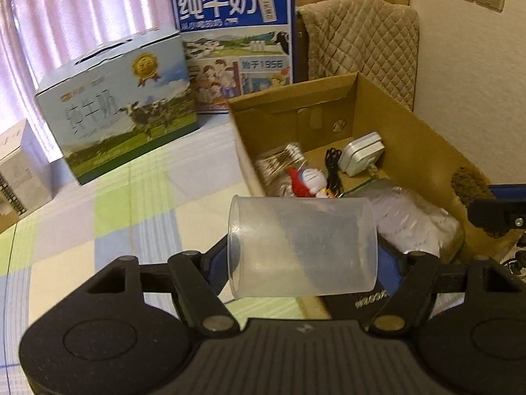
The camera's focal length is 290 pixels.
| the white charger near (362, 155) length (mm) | 73 |
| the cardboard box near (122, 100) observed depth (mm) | 411 |
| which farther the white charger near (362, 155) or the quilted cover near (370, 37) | quilted cover |
